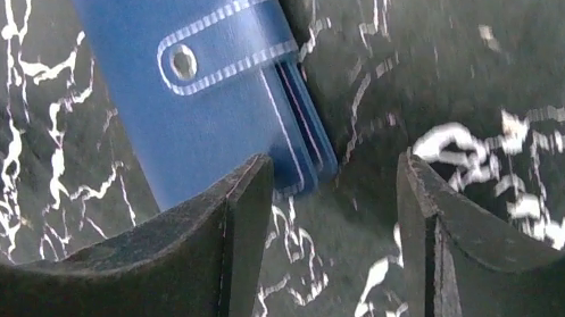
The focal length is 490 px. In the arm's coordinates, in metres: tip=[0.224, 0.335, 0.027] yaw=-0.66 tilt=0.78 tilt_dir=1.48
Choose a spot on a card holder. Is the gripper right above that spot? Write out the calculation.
Card holder: pixel (177, 7)
Where the gripper would land: (352, 151)
Gap right in the image ≈ -0.049 m
Gap up in the image ≈ 0.047 m
Image right, in the arm's axes = (cos(yaw), sin(yaw)) = (cos(-0.66), sin(-0.66)) = (0.790, -0.613)
Image up, in the arm's axes = (-sin(yaw), cos(yaw)) = (0.613, 0.790)
Move = gap right × image right + gap up × image up = -0.049 × (0.790, -0.613) + 0.047 × (0.613, 0.790) = (-0.010, 0.067) m
Target = tip + move = (0.224, 0.335) + (-0.010, 0.067) = (0.214, 0.402) m
Distance to move = √((-0.010)² + 0.067²) = 0.068 m
Lined up (within 0.02 m)? 0.068 ≥ 0.02, so no
